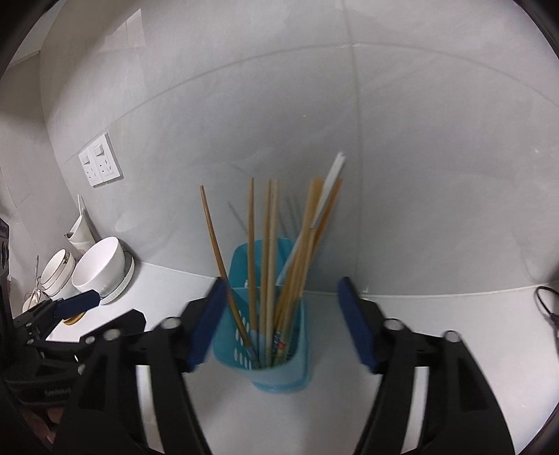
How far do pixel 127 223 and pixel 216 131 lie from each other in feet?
1.099

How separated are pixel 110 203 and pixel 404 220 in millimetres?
545

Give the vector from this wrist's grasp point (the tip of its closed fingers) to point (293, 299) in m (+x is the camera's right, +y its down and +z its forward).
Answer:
(0.007, 0.031, 0.067)

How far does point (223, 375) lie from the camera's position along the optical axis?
24.5 centimetres

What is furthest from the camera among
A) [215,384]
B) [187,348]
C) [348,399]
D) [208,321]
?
[215,384]

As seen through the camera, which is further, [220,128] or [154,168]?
[154,168]

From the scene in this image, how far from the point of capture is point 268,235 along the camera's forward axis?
0.676ft

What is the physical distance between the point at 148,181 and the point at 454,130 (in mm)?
404

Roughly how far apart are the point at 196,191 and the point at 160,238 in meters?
0.175

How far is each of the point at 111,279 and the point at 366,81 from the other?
565 millimetres

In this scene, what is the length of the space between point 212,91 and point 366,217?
218 mm

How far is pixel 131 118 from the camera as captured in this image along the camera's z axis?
0.219 metres

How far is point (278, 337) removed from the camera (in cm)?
20.6

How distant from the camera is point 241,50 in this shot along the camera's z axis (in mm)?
149

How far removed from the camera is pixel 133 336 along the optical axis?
0.070 metres

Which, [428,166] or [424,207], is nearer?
[428,166]

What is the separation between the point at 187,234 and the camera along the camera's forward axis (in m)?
0.337

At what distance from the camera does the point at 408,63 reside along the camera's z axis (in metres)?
0.120

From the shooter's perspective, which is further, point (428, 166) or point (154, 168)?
point (154, 168)

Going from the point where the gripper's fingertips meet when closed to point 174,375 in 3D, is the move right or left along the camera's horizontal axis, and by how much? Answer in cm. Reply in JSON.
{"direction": "left", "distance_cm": 3.7}

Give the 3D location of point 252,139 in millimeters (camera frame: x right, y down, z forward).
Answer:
(-34, -92, 209)

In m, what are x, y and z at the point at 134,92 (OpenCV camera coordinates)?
(-0.204, -0.182, 0.193)

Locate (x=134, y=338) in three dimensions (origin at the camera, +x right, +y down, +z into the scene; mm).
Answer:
(-68, 50, 69)

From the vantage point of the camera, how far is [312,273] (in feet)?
1.027

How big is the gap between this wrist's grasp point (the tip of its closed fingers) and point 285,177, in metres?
0.134

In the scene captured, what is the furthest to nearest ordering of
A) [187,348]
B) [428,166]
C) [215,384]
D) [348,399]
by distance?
[215,384] > [348,399] > [428,166] > [187,348]

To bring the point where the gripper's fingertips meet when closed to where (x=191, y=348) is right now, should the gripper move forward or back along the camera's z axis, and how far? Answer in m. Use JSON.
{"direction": "back", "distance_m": 0.061}
